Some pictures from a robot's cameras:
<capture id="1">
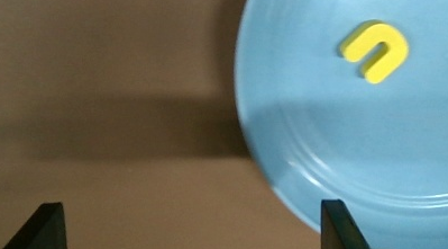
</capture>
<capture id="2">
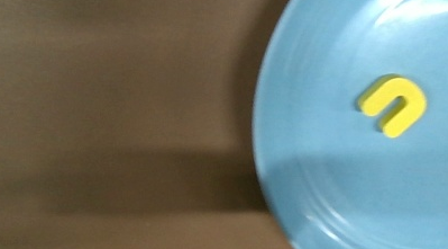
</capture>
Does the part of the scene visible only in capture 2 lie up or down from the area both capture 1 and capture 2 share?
Up
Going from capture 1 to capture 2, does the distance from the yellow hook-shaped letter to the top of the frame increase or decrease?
Increase
